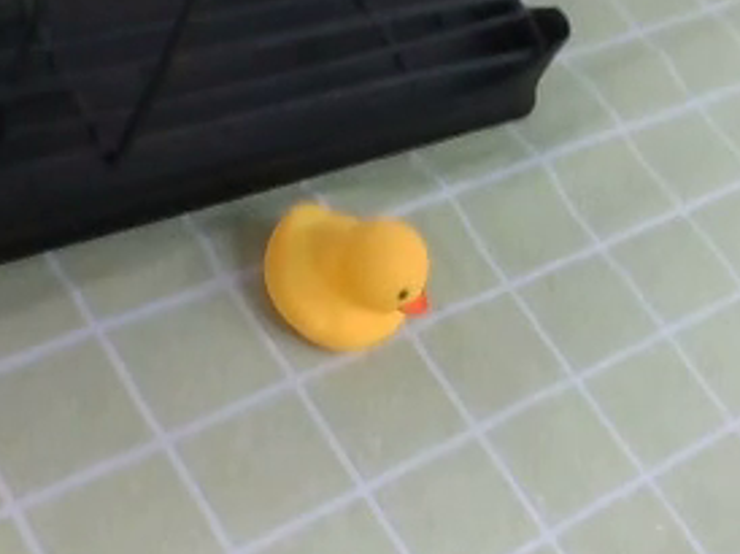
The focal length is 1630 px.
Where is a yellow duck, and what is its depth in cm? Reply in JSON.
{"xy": [347, 279], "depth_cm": 51.3}
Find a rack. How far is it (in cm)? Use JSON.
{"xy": [263, 6], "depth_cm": 60.2}
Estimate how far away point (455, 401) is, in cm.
54.5
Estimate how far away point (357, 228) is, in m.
0.531
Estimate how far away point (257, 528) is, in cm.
48.4
